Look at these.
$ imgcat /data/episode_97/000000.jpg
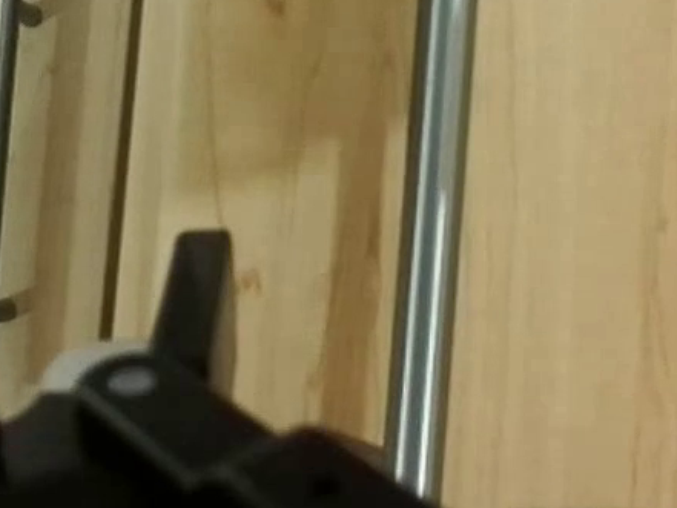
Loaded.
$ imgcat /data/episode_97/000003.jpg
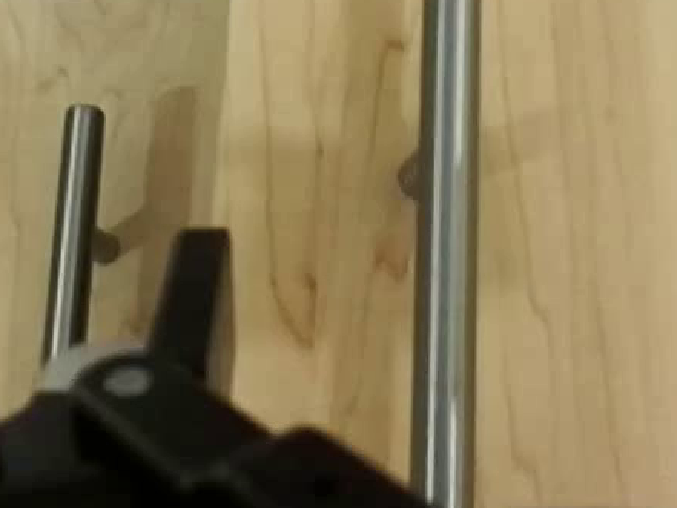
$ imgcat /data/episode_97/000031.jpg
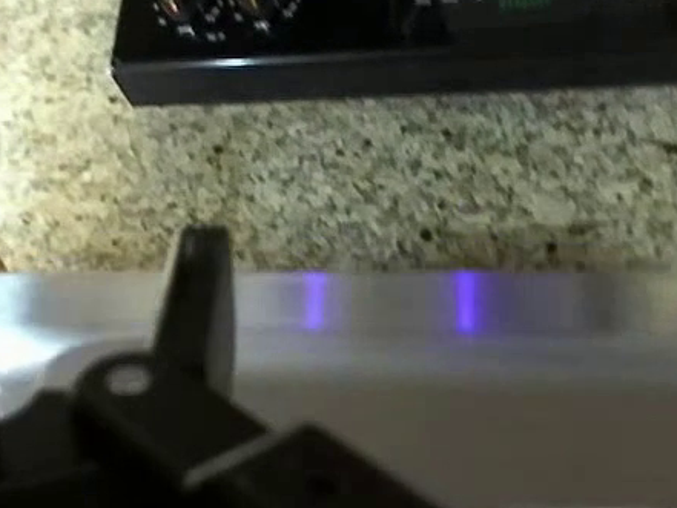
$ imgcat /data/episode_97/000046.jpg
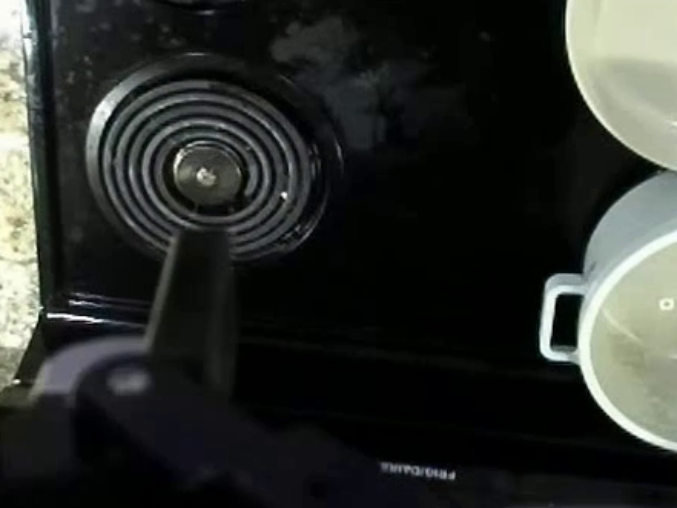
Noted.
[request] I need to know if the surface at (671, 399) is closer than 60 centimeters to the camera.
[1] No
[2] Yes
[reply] [1] No
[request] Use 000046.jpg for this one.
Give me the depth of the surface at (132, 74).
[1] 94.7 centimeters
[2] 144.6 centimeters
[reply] [1] 94.7 centimeters
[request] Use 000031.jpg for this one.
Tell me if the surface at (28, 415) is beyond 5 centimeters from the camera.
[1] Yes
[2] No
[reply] [1] Yes
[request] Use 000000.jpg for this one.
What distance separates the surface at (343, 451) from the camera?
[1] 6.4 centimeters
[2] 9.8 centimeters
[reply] [2] 9.8 centimeters
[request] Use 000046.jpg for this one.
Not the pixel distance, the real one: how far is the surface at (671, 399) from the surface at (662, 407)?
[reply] 1.0 centimeters
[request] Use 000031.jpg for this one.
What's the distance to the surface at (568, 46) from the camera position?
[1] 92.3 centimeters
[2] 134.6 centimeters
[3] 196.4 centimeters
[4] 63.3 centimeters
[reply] [1] 92.3 centimeters
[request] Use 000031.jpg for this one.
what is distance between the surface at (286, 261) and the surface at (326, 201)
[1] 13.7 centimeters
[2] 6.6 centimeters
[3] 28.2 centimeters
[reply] [2] 6.6 centimeters
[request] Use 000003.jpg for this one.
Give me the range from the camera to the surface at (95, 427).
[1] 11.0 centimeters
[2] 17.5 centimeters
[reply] [1] 11.0 centimeters
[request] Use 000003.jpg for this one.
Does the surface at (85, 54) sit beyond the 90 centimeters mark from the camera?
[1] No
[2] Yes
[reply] [1] No
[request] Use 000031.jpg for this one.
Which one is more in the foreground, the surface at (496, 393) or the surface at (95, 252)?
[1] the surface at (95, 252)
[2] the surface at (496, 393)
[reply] [2] the surface at (496, 393)
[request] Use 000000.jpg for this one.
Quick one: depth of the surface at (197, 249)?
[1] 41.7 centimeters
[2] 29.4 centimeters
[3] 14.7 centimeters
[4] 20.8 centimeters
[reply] [3] 14.7 centimeters
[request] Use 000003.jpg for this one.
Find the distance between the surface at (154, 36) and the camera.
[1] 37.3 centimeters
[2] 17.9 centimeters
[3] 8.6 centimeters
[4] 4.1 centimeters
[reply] [1] 37.3 centimeters
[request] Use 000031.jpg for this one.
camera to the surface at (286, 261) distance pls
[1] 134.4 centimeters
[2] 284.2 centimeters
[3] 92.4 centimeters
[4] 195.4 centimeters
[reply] [3] 92.4 centimeters
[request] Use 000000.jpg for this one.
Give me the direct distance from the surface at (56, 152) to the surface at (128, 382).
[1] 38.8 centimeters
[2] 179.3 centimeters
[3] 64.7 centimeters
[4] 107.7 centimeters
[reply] [1] 38.8 centimeters
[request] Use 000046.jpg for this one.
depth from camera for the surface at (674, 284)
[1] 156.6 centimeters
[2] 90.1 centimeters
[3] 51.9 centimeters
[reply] [2] 90.1 centimeters
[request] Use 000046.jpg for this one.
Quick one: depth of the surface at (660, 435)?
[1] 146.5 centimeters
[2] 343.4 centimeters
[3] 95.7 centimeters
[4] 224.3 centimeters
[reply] [3] 95.7 centimeters
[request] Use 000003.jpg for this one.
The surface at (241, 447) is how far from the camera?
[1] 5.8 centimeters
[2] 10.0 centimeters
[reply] [2] 10.0 centimeters
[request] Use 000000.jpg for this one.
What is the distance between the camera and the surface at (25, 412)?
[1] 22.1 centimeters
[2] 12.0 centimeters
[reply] [2] 12.0 centimeters
